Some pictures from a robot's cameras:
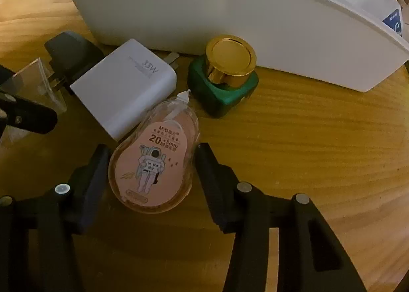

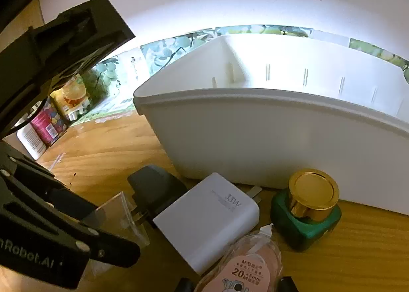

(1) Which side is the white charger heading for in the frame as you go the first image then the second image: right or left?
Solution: right
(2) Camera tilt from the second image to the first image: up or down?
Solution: down
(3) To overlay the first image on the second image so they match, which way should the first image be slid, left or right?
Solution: right
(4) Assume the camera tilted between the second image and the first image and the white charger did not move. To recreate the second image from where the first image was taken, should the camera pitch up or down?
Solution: up
